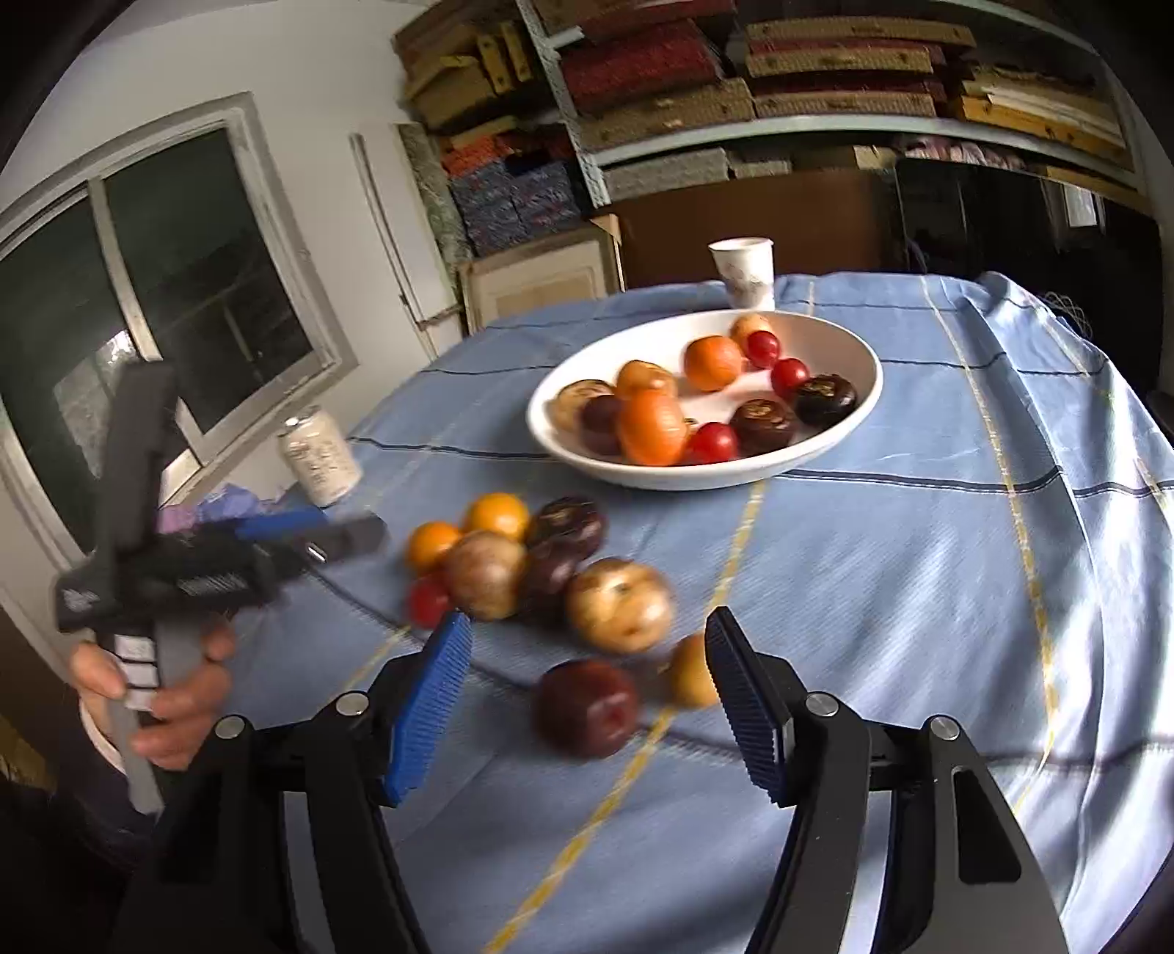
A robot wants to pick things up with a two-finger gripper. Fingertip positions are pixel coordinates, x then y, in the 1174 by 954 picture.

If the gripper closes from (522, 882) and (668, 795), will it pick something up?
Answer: No

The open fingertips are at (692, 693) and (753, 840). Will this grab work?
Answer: No

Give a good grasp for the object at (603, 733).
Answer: [[531, 766], [657, 679]]

